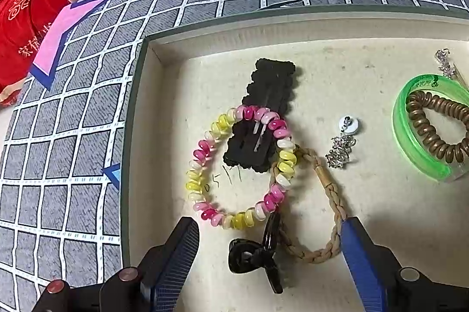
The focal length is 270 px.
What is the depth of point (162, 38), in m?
0.17
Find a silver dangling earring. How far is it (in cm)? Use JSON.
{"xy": [337, 158], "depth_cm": 15.6}
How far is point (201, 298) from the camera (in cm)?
13.4
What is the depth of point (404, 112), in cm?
15.1
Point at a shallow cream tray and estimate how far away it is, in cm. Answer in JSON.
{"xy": [354, 58], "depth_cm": 18.5}
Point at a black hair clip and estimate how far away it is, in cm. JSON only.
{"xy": [248, 256], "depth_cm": 12.9}
